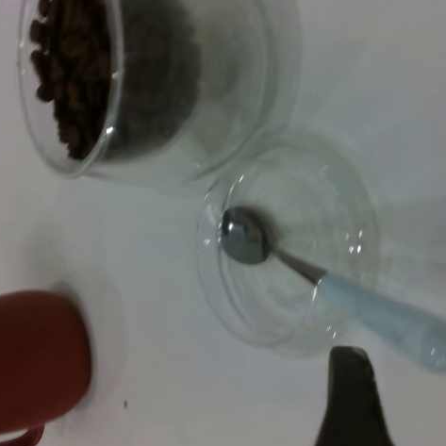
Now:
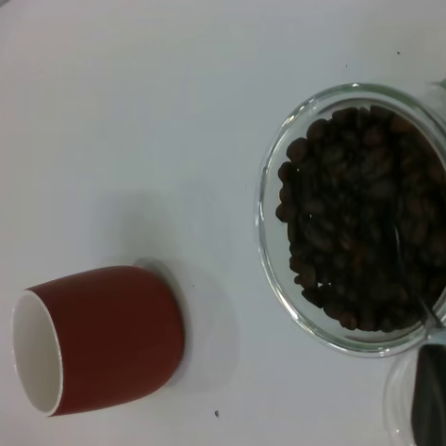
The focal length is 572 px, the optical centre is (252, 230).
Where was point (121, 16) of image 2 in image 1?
[1, 85]
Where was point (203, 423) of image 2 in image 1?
[120, 422]
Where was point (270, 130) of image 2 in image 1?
hidden
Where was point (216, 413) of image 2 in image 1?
[125, 403]
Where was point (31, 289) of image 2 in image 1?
out of view
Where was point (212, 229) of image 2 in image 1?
[88, 222]
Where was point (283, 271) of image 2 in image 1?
[52, 146]
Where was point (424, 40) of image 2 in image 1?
out of view
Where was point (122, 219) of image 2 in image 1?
[31, 260]
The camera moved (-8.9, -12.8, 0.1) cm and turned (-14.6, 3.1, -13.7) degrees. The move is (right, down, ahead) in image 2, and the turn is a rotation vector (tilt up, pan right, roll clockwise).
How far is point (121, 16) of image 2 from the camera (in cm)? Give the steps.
In image 1: (1, 85)
Lens distortion: small
Corrected for the turn = (1, 85) rotated by (14.6, -3.1, 13.7) degrees = (-3, -161)
Disparity in y = -161 - 16 = -177 px
Pixels from centre = -161 - 230 = -391 px
Depth = (focal length · move down - pixels from centre · move ahead) / disparity = (572 · (-12.8) - (-391) · 0.1) / (-177) = (-7321.6 - (-39.1)) / (-177) = -7282.5 / (-177) = 41.1 cm
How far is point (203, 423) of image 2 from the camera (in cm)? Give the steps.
In image 1: (120, 422)
Lens distortion: small
Corrected for the turn = (120, 422) rotated by (14.6, -3.1, 13.7) degrees = (70, 234)
Disparity in y = 234 - 423 = -189 px
Pixels from centre = 234 - 230 = 4 px
Depth = (focal length · move down - pixels from centre · move ahead) / disparity = (572 · (-12.8) - 4 · 0.1) / (-189) = (-7321.6 - 0.4) / (-189) = -7322 / (-189) = 38.7 cm
